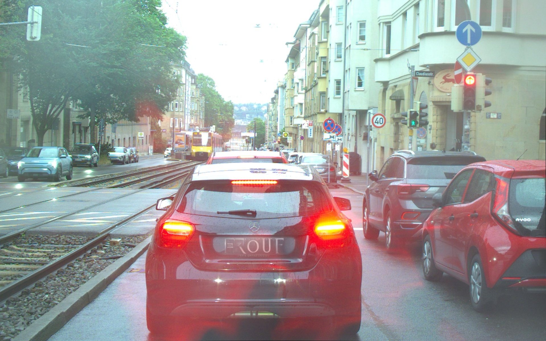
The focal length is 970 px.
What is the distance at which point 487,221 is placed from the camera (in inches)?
368

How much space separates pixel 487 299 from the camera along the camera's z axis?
928 centimetres

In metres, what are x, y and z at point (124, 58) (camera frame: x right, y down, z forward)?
(-8.88, -6.55, 58.91)

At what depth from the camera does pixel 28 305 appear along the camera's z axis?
32.3ft

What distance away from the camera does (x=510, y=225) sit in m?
8.98

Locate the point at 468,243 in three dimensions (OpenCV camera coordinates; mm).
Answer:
(2019, 775, 9956)

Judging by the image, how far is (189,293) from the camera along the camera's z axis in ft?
24.9

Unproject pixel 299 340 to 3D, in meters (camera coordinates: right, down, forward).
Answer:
(0.22, 1.34, 7.62)

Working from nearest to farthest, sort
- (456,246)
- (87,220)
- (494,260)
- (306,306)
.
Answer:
(306,306) → (494,260) → (456,246) → (87,220)

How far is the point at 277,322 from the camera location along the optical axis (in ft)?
25.0

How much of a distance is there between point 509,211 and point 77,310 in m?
4.08

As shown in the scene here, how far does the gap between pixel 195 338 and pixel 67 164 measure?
3713 centimetres

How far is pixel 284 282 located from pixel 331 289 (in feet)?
1.21

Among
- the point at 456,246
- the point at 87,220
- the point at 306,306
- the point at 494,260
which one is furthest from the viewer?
the point at 87,220

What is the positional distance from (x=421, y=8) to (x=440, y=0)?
6914mm

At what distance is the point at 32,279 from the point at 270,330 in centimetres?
522

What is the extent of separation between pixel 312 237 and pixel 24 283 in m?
5.47

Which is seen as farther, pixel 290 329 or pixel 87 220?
pixel 87 220

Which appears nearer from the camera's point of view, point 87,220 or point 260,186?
point 260,186

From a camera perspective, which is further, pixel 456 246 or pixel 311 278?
pixel 456 246

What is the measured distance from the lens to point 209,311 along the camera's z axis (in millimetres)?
7517

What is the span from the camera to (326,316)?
7510 mm

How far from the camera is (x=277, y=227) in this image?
758cm
